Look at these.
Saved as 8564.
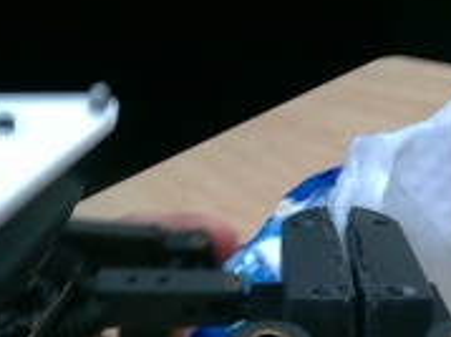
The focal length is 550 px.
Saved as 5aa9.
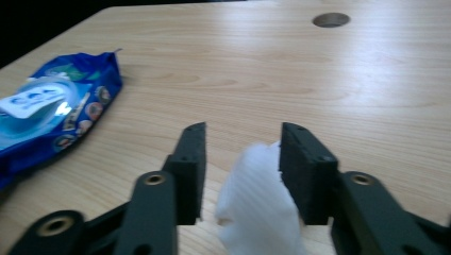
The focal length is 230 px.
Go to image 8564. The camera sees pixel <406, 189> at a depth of 0.123 meters.
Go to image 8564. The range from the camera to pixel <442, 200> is 0.125 meters.
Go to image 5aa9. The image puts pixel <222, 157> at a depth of 0.198 meters.
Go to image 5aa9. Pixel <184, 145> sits 0.081 meters from the camera.
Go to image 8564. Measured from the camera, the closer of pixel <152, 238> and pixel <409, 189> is pixel <409, 189>.
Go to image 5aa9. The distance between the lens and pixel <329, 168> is 0.070 meters.
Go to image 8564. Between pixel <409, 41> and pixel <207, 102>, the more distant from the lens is pixel <409, 41>.
